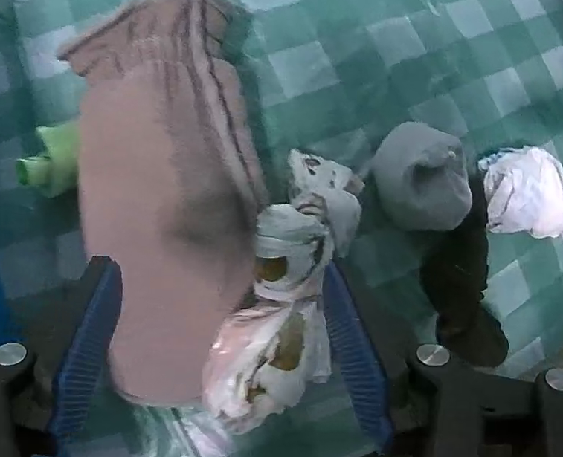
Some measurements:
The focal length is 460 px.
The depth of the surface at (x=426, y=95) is 273 mm.
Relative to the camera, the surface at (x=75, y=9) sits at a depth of 236 mm.
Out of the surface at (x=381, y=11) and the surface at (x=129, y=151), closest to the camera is the surface at (x=129, y=151).
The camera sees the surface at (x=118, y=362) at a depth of 214 mm.
